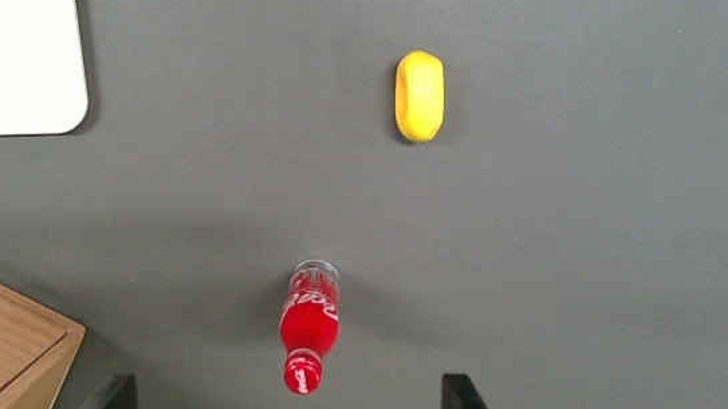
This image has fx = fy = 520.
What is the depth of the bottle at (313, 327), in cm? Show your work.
Actual size: about 5.0 cm
Endpoints: (280, 327), (337, 327)
Size in the image = 337 - 280 = 57 px
Depth = focal length * actual size / size in the image = 520 * 5.0 / 57 = 45.6 cm
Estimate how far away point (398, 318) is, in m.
0.567
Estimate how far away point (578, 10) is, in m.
0.486
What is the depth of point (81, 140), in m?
0.532
